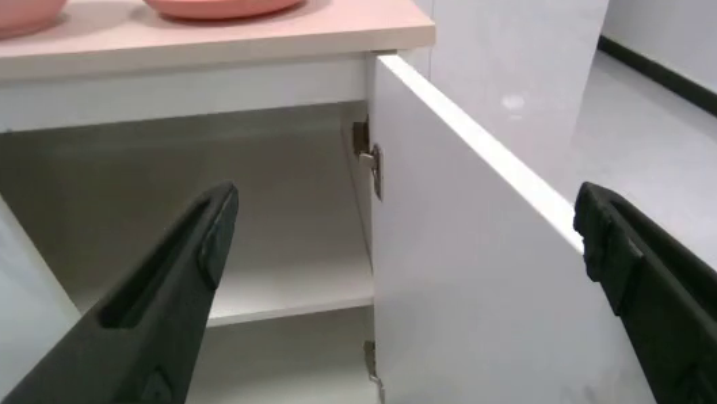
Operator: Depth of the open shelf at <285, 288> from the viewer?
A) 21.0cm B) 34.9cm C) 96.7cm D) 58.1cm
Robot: D
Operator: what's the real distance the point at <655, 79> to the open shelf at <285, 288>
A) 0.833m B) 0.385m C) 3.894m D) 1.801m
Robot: D
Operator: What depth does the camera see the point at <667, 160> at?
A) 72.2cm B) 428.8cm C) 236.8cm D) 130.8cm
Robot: D
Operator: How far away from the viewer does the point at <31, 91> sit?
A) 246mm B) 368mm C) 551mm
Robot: B
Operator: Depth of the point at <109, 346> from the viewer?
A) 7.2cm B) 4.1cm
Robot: A
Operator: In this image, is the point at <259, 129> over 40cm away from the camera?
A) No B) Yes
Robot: B
